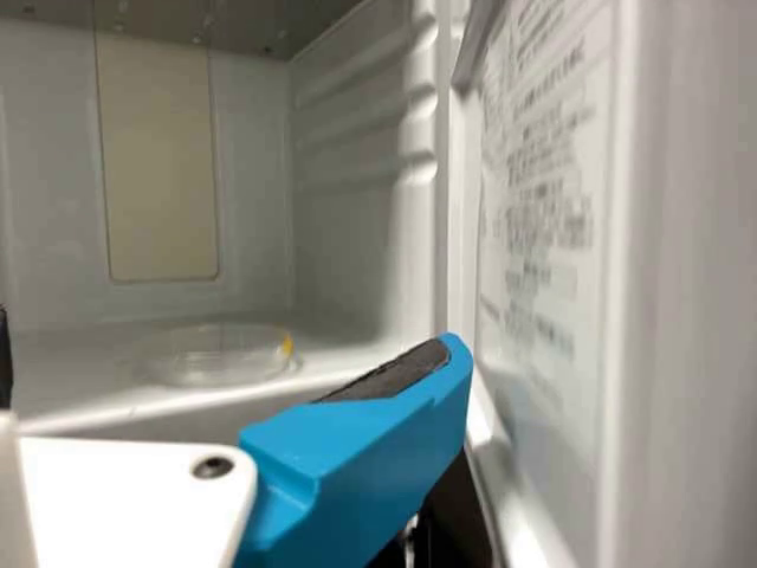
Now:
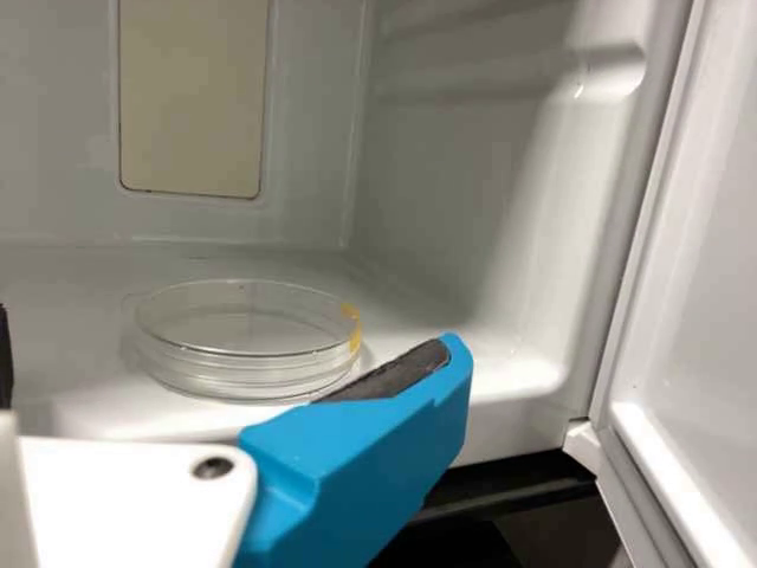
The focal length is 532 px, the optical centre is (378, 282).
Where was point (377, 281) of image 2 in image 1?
[314, 324]
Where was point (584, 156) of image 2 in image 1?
[417, 218]
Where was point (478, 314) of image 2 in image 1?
[380, 332]
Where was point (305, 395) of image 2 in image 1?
[256, 385]
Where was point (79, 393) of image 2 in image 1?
[112, 399]
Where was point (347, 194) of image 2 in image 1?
[287, 265]
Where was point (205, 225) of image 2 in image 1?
[178, 302]
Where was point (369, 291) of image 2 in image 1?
[307, 331]
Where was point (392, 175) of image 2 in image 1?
[317, 246]
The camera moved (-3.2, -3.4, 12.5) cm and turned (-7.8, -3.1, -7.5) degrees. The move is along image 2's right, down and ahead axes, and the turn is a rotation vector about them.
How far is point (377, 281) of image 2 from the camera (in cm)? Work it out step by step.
Same point in image 1: (314, 324)
Lens distortion: small
With the camera's turn undone = (314, 324) rotated by (7.8, 3.1, 7.5) degrees = (343, 245)
Disparity in y = 245 − 281 = -36 px
Pixels from centre = 245 − 282 = -37 px
Depth = (focal length × move down − pixels from centre × move ahead) / disparity = (532 × (-3.4) − (-37) × 12.5) / (-36) = (-1808.8 − (-462.5)) / (-36) = -1346.3 / (-36) = 37.4 cm
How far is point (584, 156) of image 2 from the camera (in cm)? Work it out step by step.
Same point in image 1: (417, 218)
Lens distortion: small
With the camera's turn undone = (417, 218) rotated by (7.8, 3.1, 7.5) degrees = (461, 150)
Disparity in x = 461 − 584 = -123 px
Pixels from centre = 461 − 378 = 83 px
Depth = (focal length × move right − pixels from centre × move ahead) / disparity = (532 × (-3.2) − 83 × 12.5) / (-123) = (-1702.4 − 1037.5) / (-123) = -2739.9 / (-123) = 22.3 cm
